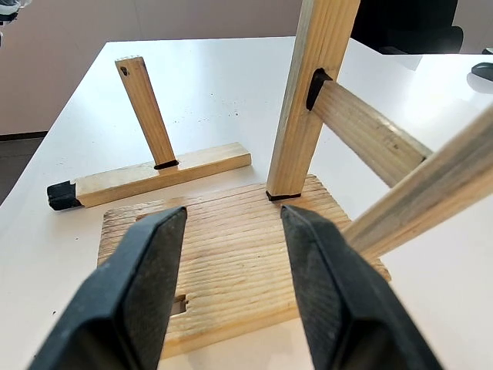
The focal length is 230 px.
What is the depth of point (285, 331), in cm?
17.7
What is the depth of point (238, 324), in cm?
16.2
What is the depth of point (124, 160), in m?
0.321
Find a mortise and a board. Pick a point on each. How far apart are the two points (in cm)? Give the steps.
Mortise: at (180, 308), depth ~ 17.3 cm
Board: at (235, 289), depth ~ 17.6 cm
Gap across the image ~ 4.2 cm
Depth gap = 17.6 - 17.3 = 0.3 cm
Total distance = sqrt(gap across the image**2 + depth gap**2) = sqrt(4.2**2 + 0.3**2) = 4.2 cm
